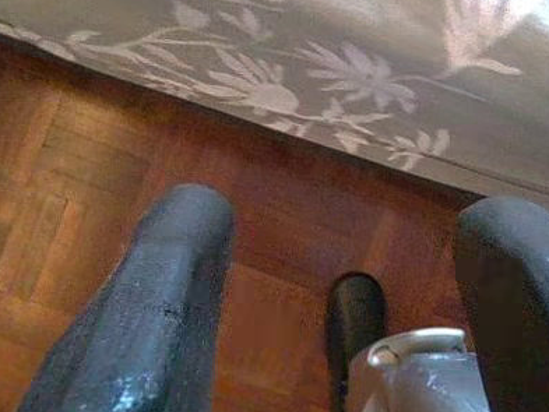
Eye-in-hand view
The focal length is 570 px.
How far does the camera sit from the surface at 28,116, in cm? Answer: 70.0 centimetres.
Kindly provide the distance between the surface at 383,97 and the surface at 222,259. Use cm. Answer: 28.7 centimetres.
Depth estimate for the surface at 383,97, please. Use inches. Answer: 14.0 inches.
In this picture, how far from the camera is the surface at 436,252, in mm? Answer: 686 millimetres.
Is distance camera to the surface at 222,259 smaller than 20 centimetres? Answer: Yes.
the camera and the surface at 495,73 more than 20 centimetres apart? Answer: Yes.
